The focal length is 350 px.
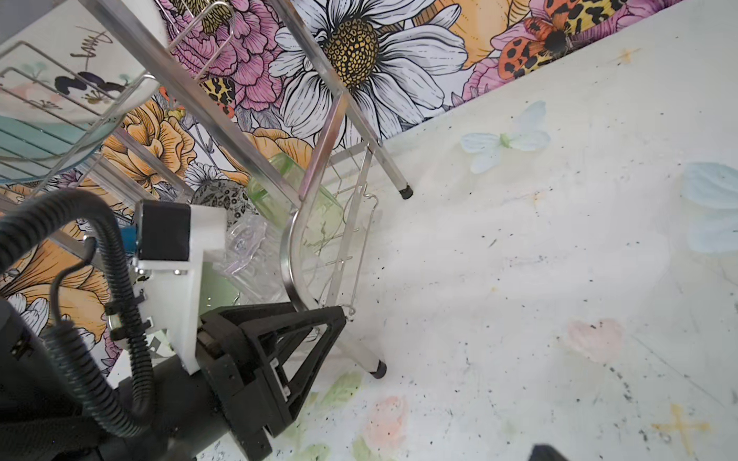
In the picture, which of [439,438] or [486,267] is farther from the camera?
[486,267]

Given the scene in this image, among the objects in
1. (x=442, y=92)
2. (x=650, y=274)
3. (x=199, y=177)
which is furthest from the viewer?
(x=199, y=177)

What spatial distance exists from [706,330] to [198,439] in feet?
1.027

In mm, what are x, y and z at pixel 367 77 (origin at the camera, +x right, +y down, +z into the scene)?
(-3, -218, 570)

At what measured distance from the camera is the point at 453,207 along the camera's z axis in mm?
416

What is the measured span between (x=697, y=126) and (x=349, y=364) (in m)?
0.369

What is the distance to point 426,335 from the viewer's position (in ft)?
1.085

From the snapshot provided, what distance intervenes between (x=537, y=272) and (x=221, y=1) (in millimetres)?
540

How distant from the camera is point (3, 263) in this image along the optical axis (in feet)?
0.244

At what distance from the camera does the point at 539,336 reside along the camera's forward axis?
0.903 ft

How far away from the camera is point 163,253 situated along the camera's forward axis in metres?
0.185

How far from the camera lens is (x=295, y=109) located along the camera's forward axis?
0.632 m

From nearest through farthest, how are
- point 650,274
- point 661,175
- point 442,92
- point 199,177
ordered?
point 650,274 < point 661,175 < point 442,92 < point 199,177

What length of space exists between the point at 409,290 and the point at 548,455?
0.295m

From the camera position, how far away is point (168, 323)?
0.185 metres

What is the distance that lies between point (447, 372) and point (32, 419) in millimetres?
265

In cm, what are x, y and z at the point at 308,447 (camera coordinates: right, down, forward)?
(-5.8, 19.7, 32.3)

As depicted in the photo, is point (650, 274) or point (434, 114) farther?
point (434, 114)

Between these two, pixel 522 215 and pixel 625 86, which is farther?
pixel 625 86

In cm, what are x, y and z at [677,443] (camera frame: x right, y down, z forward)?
(17.8, 11.5, 19.8)

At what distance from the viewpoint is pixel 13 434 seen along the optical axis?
12.3cm

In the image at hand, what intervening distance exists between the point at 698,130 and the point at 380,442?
14.37 inches

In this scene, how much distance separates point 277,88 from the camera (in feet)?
1.995
